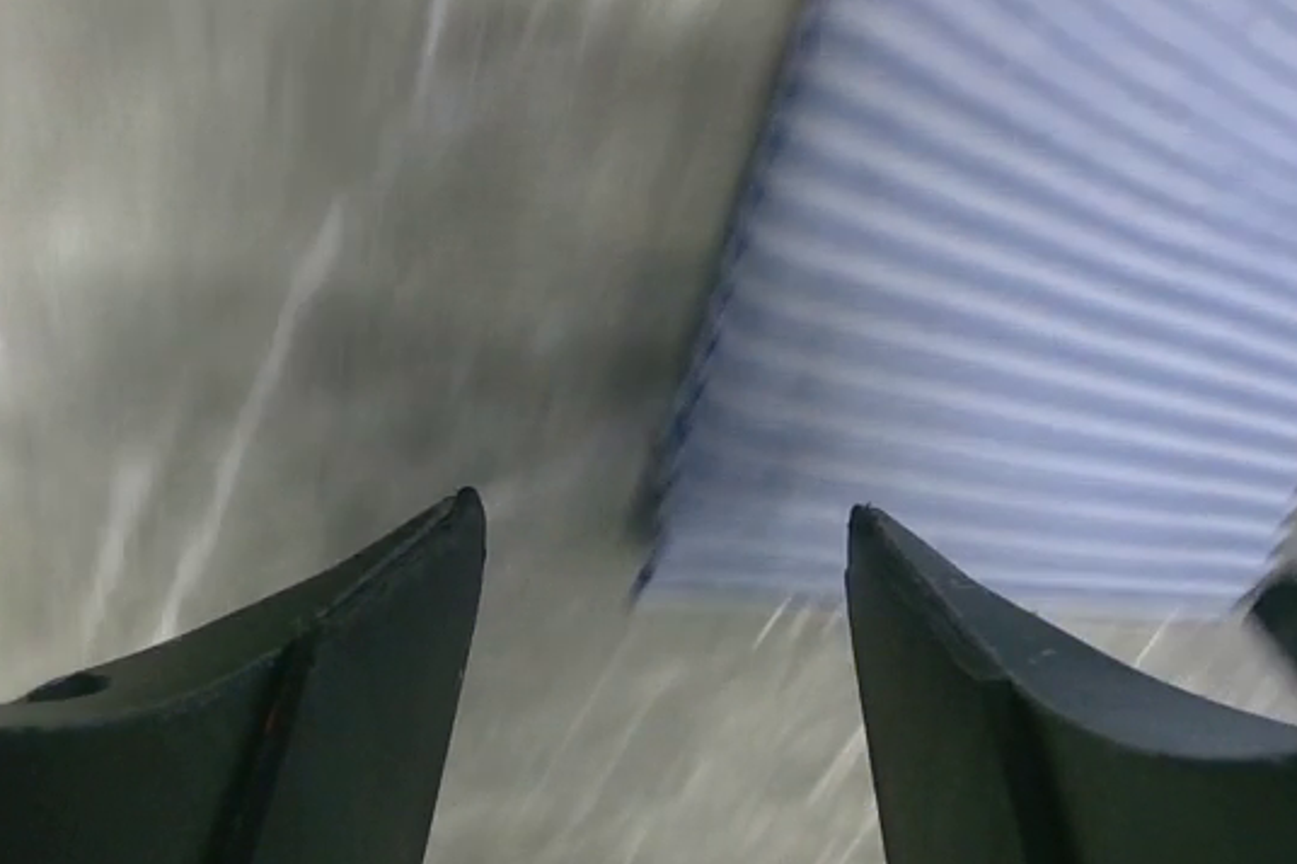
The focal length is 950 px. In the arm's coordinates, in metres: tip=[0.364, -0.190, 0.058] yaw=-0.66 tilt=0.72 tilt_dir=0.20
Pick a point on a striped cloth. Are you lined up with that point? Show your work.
Striped cloth: at (1126, 83)
Going straight down, the gripper lands at: (558, 428)
Offset right in the image ≈ 0.142 m
Offset up in the image ≈ 0.065 m
Image right, in the arm's axes = (cos(yaw), sin(yaw)) = (cos(-0.66), sin(-0.66)) = (0.790, -0.613)
Image up, in the arm's axes = (-sin(yaw), cos(yaw)) = (0.613, 0.790)
Move = offset right × image right + offset up × image up = 0.142 × (0.790, -0.613) + 0.065 × (0.613, 0.790) = (0.152, -0.036) m
New position = tip + move = (0.364, -0.190) + (0.152, -0.036) = (0.516, -0.226) m
Distance to move = √(0.152² + (-0.036)²) = 0.156 m
Lined up (within 0.02 m)? 0.156 ≥ 0.02, so no
